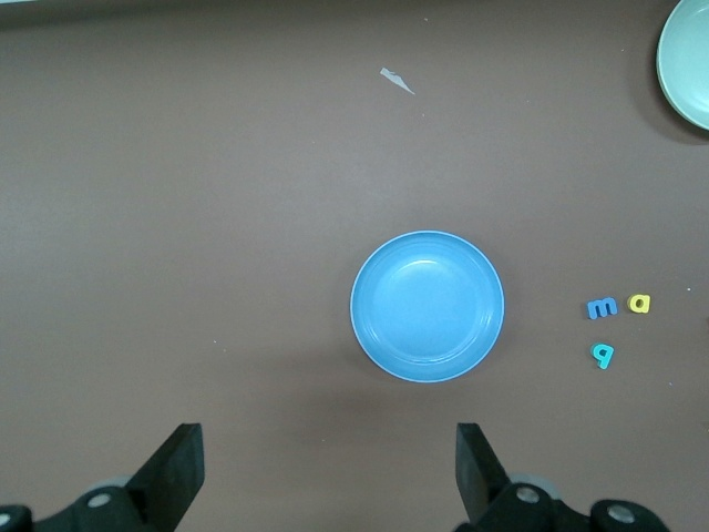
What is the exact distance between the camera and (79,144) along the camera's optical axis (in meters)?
0.581

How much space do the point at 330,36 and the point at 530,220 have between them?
359mm

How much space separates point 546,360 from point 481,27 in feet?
1.476

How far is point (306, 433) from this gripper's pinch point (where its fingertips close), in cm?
45.9

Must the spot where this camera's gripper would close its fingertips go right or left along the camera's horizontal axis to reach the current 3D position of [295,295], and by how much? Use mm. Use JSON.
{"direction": "left", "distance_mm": 74}

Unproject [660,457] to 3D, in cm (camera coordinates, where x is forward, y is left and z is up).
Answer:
(57.6, -41.0, -25.2)

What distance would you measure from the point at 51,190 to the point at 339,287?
41.9 cm

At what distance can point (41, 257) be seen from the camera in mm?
590

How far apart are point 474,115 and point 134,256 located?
1.628ft

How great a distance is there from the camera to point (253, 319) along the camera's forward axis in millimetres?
585

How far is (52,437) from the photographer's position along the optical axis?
1.972 feet

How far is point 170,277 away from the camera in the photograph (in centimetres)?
58.6

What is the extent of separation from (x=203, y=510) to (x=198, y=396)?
0.164 m

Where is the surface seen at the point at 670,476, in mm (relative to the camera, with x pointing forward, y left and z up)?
(576, -423, -278)

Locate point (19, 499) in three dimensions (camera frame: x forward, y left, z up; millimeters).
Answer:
(605, 479, -323)

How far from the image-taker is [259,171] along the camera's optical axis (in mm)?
575

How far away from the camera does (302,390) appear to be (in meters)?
0.587

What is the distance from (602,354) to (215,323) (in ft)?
1.715

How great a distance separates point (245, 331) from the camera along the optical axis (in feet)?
1.922

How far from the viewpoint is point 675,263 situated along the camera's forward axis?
1.850 feet

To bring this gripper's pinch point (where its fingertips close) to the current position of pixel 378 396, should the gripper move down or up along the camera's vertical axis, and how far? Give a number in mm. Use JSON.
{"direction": "down", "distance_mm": 108}

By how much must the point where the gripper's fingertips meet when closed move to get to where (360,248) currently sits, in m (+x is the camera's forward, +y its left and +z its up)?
(0.411, -0.014, 0.092)
